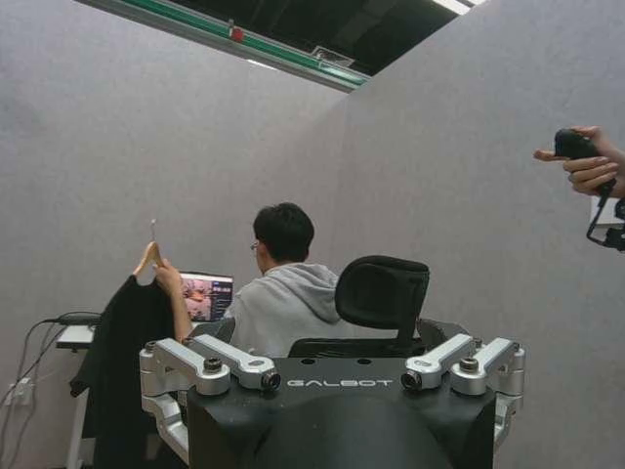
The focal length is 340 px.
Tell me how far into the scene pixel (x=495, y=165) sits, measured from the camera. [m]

About 1.151 m.

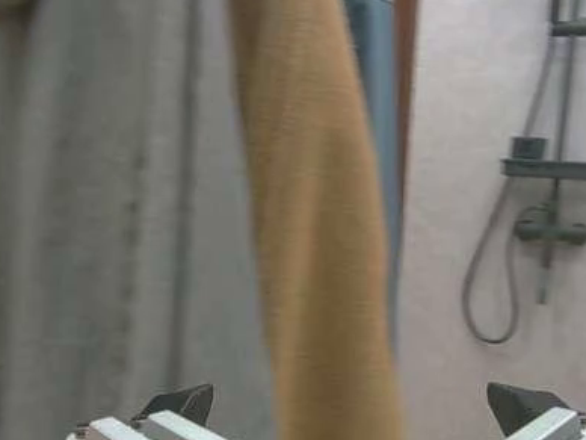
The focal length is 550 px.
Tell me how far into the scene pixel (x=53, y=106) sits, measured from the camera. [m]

About 0.417 m.

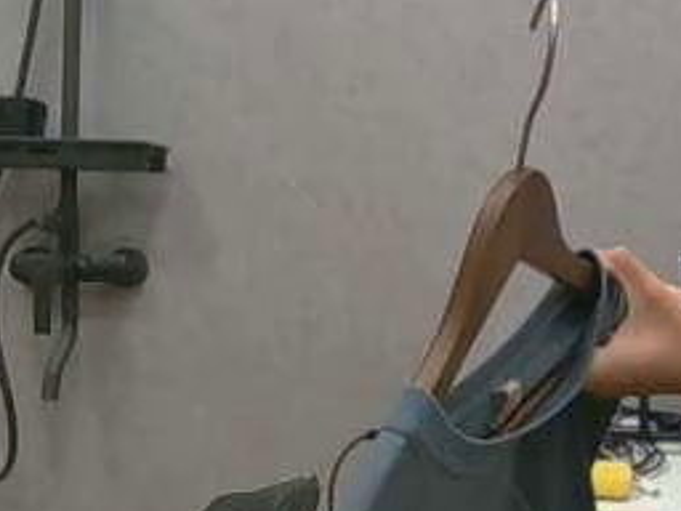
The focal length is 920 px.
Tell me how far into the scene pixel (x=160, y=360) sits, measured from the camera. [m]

About 1.477 m.

